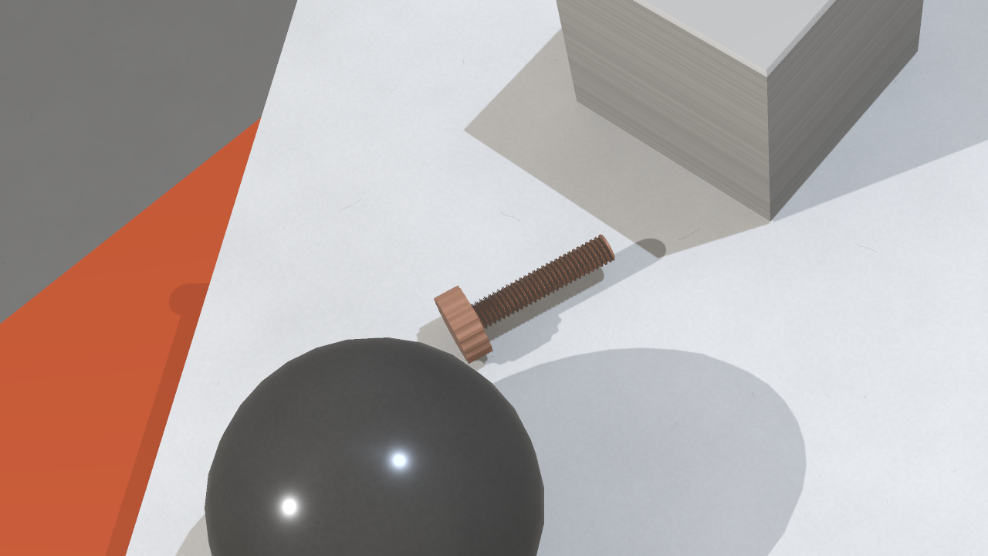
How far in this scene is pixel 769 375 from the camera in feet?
0.98

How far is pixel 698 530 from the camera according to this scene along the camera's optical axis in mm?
286

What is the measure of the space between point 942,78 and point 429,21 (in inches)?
4.35

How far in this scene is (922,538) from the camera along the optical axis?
0.915 ft

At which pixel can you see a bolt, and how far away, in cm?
(515, 296), 30.5 cm

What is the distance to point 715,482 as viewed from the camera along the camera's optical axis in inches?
11.42

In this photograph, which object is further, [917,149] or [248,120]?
[248,120]

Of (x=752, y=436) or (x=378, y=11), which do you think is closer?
(x=752, y=436)

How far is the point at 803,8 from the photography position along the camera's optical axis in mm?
276

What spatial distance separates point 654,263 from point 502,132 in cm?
4.6

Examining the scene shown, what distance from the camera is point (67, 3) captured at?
181.3 cm

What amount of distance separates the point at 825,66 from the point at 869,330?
5.1cm

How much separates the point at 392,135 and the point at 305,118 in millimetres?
21

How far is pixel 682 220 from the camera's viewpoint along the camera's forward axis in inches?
12.50

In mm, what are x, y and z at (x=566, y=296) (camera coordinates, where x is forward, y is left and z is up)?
(313, -14, -4)

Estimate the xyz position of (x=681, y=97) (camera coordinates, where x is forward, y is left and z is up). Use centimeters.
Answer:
(29.9, -3.5, 3.4)

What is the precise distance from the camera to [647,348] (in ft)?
1.00
